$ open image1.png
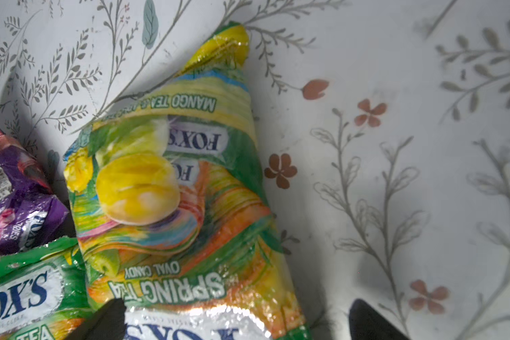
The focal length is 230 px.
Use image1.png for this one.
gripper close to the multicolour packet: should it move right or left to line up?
left
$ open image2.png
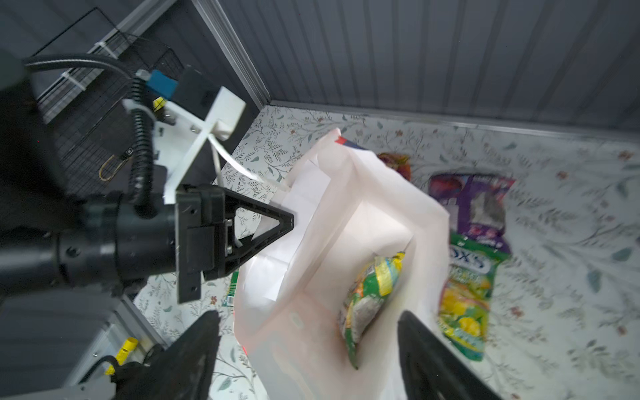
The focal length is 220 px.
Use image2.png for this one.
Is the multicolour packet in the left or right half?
right
